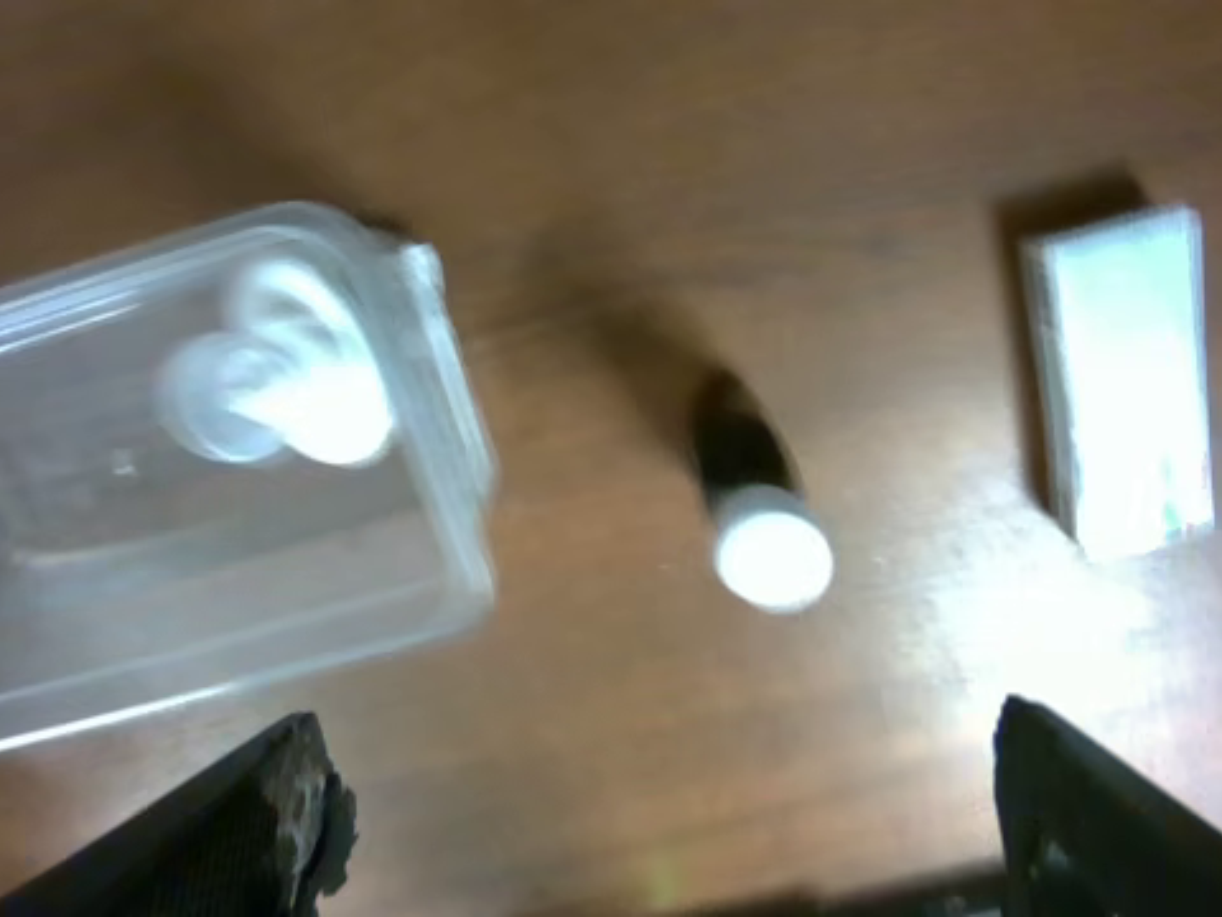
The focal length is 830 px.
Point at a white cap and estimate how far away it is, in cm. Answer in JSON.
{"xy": [775, 559], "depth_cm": 23.3}
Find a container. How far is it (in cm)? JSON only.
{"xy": [159, 467], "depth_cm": 34.3}
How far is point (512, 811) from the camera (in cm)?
40.1
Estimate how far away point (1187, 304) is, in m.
0.29
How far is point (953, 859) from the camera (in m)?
0.41
